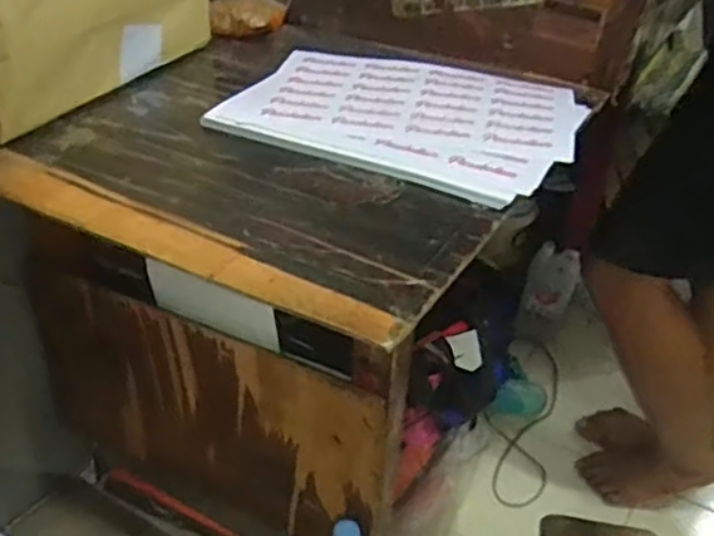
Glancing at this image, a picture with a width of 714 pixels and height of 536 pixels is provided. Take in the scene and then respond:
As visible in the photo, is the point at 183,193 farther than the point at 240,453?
No

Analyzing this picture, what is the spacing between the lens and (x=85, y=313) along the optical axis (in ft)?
3.382

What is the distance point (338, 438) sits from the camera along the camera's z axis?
0.902 meters

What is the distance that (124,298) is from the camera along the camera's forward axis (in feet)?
3.221

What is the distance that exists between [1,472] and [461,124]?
35.91 inches

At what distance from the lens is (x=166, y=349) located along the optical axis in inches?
39.10

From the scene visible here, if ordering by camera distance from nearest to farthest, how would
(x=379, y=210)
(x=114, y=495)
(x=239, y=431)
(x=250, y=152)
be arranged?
(x=379, y=210)
(x=250, y=152)
(x=239, y=431)
(x=114, y=495)

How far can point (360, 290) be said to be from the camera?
22.65 inches

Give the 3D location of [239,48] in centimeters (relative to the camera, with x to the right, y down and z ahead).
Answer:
(-15.8, -28.5, 100.5)

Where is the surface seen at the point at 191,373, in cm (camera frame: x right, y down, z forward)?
(-22.8, 14.5, 100.0)

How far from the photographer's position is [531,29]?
0.907 m

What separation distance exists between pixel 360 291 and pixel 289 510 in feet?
1.934

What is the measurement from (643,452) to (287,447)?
797 mm

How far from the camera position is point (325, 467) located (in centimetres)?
94.4

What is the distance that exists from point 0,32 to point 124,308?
1.331 ft

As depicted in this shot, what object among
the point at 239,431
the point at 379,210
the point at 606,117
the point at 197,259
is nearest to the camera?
the point at 197,259

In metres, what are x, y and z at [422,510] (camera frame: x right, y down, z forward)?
(0.108, 0.409, 1.249)

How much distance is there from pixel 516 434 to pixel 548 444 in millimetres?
64

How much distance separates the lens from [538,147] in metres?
0.745

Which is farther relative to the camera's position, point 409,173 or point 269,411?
point 269,411

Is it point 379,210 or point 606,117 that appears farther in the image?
point 606,117

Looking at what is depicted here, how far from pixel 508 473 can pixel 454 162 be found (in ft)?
2.866

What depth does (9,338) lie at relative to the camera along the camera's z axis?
109.8 centimetres
